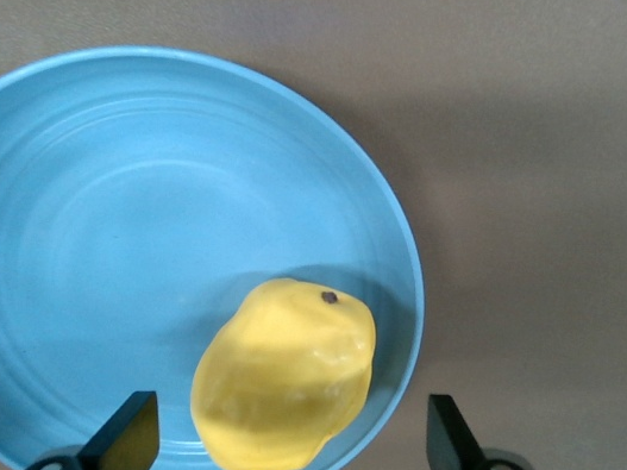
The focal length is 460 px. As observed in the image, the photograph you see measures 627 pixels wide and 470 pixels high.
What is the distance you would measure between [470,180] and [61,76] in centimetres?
15.5

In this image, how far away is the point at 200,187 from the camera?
180mm

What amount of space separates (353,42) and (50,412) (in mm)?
202

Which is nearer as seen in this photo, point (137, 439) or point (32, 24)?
point (137, 439)

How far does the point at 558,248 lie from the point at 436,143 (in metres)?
0.073

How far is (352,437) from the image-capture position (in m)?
0.201

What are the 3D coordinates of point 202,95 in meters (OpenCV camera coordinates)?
(-0.039, -0.049, 0.163)

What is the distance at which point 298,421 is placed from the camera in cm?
16.1

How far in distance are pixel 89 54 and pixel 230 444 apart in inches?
5.47

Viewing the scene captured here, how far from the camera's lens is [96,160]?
0.175m

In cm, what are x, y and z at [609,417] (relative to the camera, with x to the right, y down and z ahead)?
(14.8, 9.1, 22.2)

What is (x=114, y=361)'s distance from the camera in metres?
0.202

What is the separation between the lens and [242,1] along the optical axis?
164mm

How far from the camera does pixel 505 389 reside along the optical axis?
0.216 meters

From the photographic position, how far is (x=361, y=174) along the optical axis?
0.169 metres

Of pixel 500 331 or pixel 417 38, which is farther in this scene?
pixel 500 331

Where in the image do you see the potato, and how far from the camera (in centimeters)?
[283, 375], 15.9 centimeters

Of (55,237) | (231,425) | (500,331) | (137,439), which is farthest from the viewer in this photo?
(500,331)
